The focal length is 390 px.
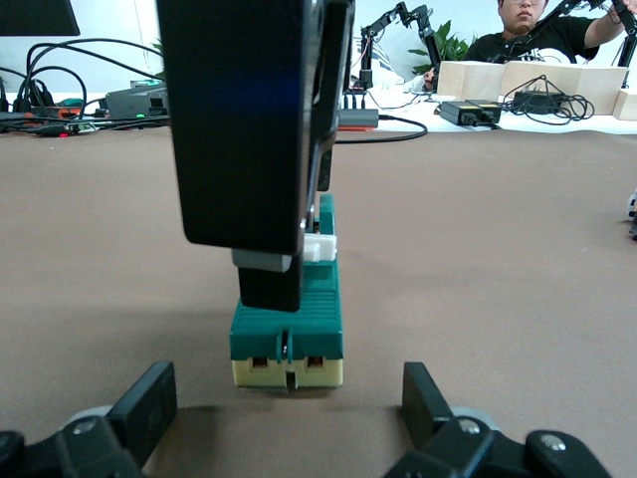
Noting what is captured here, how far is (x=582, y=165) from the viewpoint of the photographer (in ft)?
1.45

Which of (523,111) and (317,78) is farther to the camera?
(523,111)

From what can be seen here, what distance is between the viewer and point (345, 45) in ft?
0.45

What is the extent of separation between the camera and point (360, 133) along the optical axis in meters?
0.60

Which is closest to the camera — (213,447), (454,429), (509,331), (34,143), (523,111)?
(454,429)

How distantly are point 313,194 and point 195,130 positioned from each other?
0.06 meters

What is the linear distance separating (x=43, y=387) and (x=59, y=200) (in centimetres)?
25.3

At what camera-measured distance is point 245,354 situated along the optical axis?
14.5cm

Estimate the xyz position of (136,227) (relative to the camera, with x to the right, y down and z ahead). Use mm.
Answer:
(-142, -12, 296)

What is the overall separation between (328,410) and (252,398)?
0.03 m

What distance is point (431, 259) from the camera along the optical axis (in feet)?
0.82

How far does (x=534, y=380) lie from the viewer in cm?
15.7

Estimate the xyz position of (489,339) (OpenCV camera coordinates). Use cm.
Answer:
(7.8, 4.5, 18.0)

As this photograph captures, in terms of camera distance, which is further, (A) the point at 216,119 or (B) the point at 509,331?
(B) the point at 509,331

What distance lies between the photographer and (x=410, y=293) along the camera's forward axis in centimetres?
21.4

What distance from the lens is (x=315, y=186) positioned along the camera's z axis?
136 mm

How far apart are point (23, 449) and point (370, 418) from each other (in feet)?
0.35

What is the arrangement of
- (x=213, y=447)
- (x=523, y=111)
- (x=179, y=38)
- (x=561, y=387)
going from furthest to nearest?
(x=523, y=111)
(x=561, y=387)
(x=213, y=447)
(x=179, y=38)

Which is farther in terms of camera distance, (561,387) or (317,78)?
(561,387)

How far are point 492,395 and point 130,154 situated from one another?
0.50 metres

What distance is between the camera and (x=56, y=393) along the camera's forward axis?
15.3cm

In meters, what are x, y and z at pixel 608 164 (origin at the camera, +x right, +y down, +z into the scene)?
(0.333, -0.091, 0.444)

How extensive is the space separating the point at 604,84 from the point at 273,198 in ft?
3.20
